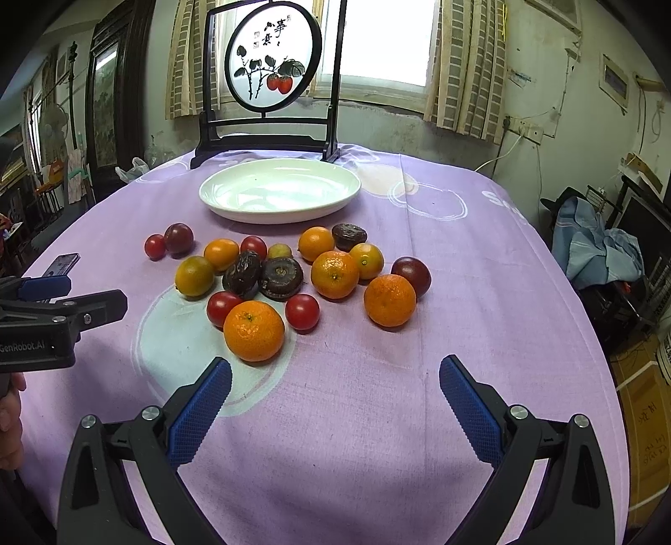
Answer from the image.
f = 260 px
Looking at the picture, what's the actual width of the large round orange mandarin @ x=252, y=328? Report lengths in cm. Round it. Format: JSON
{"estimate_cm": 4}
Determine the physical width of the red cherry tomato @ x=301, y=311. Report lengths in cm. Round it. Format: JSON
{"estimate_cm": 3}
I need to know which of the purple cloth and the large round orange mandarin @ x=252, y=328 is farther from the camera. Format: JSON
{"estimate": "large round orange mandarin"}
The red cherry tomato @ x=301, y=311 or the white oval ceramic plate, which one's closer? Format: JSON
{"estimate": "red cherry tomato"}
